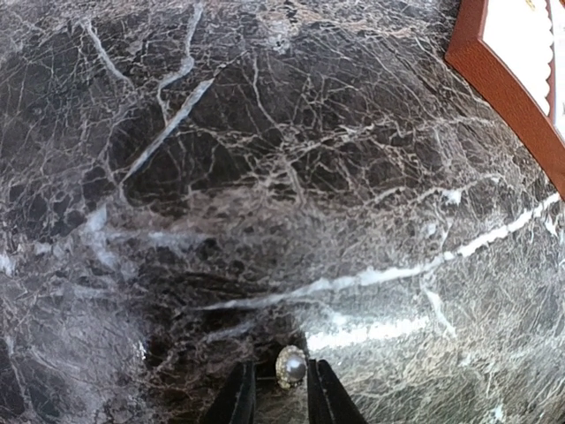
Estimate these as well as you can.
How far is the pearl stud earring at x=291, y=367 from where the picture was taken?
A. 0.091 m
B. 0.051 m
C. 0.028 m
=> A.
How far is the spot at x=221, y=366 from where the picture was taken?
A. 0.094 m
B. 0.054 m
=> A.
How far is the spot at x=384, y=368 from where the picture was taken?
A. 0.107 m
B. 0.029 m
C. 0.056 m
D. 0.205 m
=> A.
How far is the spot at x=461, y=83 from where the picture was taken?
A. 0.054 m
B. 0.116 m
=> B.
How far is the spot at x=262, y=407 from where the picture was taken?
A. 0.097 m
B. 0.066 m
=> A.
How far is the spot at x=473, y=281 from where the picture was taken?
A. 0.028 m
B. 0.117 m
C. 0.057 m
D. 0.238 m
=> B.
